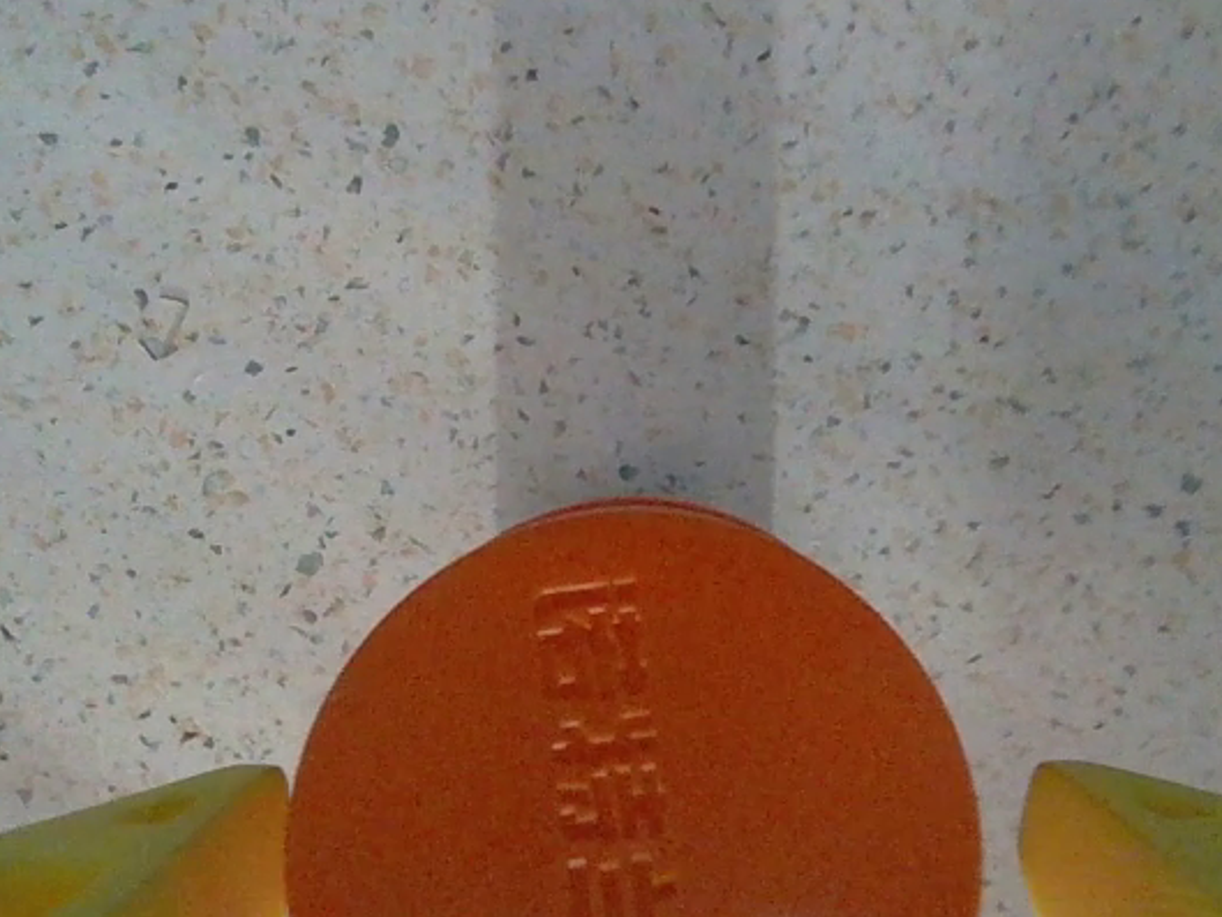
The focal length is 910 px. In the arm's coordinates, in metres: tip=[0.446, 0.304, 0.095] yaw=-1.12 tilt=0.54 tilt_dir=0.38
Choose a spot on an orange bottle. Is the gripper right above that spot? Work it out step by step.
Orange bottle: pixel (631, 770)
Where the gripper would land: (656, 809)
Offset right in the picture ≈ -0.003 m
Offset up in the picture ≈ 0.007 m
Picture right, in the arm's axes = (cos(yaw), sin(yaw)) = (cos(-1.12), sin(-1.12)) = (0.436, -0.900)
Picture up, in the arm's axes = (-sin(yaw), cos(yaw)) = (0.900, 0.436)
Move = offset right × picture right + offset up × picture up = -0.003 × (0.436, -0.900) + 0.007 × (0.900, 0.436) = (0.005, 0.006) m
New position = tip + move = (0.446, 0.304) + (0.005, 0.006) = (0.451, 0.310) m
Distance to move = √(0.005² + 0.006²) = 0.008 m
Lined up (within 0.02 m)? 0.008 < 0.02, so yes
